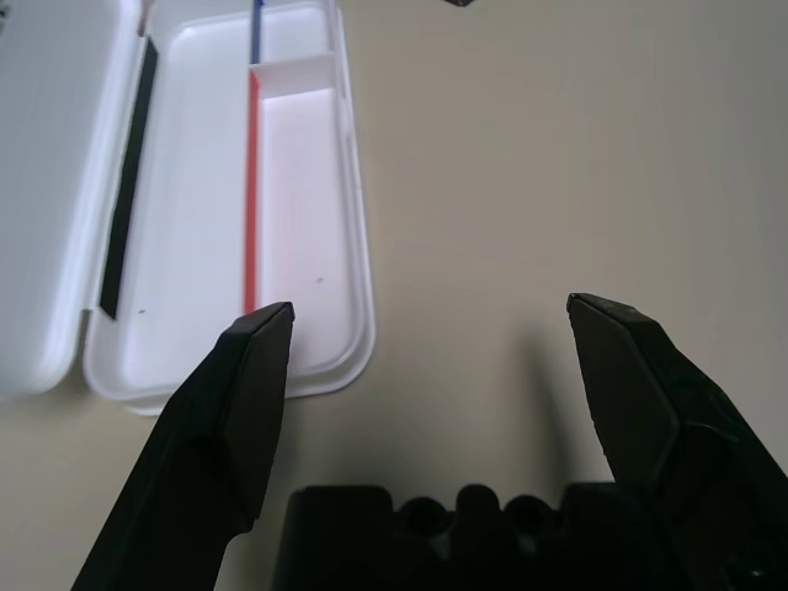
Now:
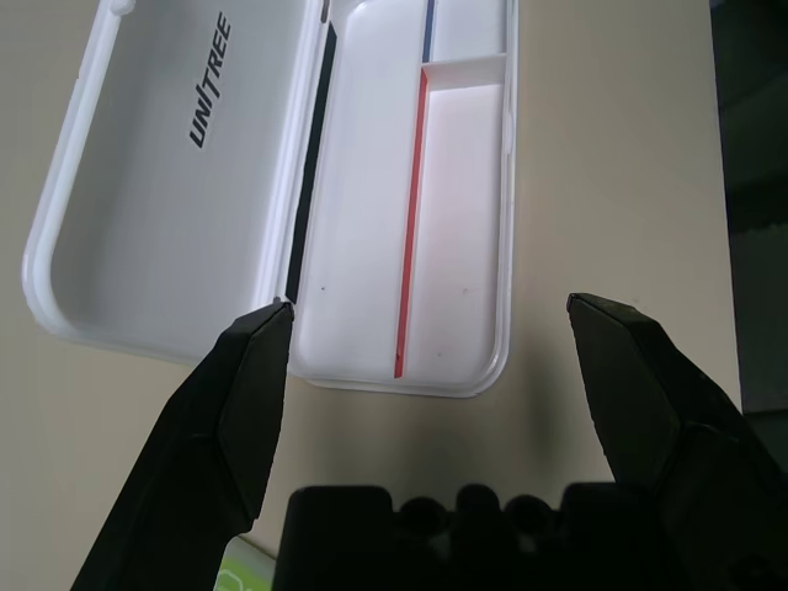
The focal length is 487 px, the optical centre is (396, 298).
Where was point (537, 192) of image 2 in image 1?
hidden
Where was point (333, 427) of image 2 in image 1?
out of view
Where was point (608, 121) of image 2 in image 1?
[733, 290]
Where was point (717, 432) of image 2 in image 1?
on the gripper
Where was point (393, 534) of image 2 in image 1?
on the gripper
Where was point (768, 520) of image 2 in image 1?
on the gripper
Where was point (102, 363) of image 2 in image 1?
out of view
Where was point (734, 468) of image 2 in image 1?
on the gripper
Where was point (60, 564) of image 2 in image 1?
out of view
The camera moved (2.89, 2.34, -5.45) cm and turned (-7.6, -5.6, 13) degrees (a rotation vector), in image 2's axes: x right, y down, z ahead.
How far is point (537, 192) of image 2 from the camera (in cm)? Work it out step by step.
Match in image 1: hidden, so can't triangulate
Estimated depth ≈ 18.7 cm
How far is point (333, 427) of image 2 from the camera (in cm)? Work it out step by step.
Match in image 1: out of view, so can't triangulate
Estimated depth ≈ 17.7 cm
